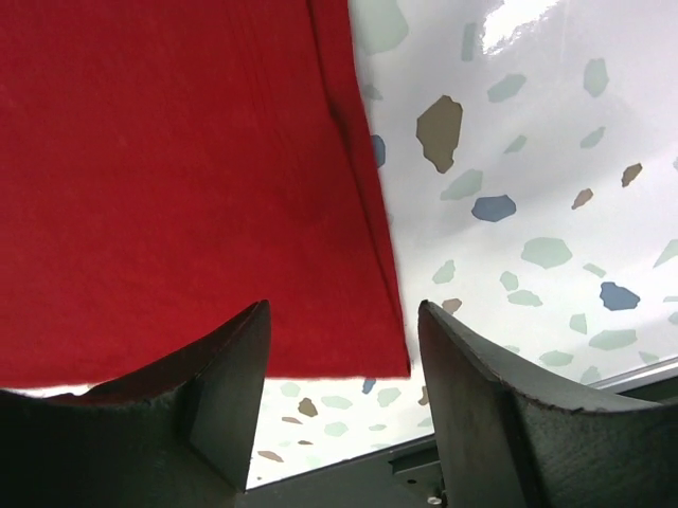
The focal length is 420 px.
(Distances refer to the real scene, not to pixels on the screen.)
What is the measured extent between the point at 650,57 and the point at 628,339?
0.128 m

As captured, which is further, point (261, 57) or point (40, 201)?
point (40, 201)

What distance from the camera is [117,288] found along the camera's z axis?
200 millimetres

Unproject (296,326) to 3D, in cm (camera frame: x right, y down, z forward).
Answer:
(-2.5, 3.2, 20.5)

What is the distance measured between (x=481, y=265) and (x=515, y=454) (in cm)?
11.7

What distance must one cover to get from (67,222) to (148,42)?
9.3 cm

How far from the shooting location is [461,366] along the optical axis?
0.095 m

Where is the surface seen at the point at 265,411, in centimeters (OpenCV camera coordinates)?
(-5.2, 9.5, 26.2)

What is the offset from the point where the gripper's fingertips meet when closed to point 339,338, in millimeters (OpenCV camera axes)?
(-3, 21, 58)

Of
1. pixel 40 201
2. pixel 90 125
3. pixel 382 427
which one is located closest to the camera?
pixel 90 125

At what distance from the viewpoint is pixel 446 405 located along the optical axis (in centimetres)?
10.8

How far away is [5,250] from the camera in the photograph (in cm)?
19.3

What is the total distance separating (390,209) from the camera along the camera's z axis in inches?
6.36

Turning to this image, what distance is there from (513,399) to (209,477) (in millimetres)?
61

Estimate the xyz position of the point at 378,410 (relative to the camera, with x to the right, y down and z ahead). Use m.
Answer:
(0.019, 0.090, 0.250)

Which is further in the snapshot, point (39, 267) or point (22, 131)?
point (39, 267)

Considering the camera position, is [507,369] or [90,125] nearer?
[507,369]

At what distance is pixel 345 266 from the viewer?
17.9 cm

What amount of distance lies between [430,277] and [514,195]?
0.162ft

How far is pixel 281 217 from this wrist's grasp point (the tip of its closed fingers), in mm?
46

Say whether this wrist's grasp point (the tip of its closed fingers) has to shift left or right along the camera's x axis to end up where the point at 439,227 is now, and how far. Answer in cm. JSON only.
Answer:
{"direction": "right", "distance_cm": 3.8}

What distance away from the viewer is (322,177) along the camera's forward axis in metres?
0.153

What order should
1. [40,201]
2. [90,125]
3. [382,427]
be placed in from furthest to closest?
[382,427], [40,201], [90,125]

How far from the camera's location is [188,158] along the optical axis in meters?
0.154

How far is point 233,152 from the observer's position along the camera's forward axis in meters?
0.151

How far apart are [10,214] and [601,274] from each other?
0.253 m

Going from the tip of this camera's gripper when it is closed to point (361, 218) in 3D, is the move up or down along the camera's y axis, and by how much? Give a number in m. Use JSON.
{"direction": "up", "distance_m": 0.034}
